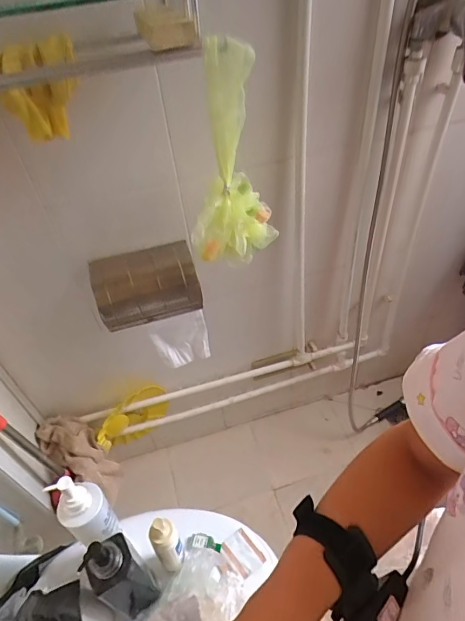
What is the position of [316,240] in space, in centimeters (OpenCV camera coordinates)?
(24.9, -20.6, 123.6)

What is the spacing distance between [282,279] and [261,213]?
40.3cm

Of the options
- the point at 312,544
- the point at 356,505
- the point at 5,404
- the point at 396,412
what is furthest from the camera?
the point at 396,412

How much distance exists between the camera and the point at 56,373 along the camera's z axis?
1262 mm

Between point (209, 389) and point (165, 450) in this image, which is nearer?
point (209, 389)

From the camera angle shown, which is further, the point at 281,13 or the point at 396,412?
the point at 396,412

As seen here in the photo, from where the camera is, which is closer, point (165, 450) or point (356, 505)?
point (356, 505)

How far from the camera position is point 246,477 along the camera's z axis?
1.52 metres

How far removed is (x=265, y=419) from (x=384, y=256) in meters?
0.74

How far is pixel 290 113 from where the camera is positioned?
0.73m

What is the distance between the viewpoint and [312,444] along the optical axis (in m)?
1.59

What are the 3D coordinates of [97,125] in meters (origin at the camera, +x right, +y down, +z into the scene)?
(-0.258, -0.353, 0.800)

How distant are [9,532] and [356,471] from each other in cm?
109.7

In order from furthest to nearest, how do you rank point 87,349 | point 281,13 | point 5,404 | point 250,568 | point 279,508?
1. point 279,508
2. point 87,349
3. point 5,404
4. point 250,568
5. point 281,13

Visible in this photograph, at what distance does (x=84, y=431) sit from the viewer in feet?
3.86

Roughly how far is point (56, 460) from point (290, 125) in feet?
3.31

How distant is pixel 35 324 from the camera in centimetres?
117.6

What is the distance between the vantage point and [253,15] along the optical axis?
0.64 meters

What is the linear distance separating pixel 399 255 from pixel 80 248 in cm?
102.3

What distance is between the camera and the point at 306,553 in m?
0.31

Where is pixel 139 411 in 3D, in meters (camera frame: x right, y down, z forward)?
(-0.285, 0.310, 1.284)

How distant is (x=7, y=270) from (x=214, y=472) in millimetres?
931

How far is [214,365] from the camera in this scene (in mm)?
1332
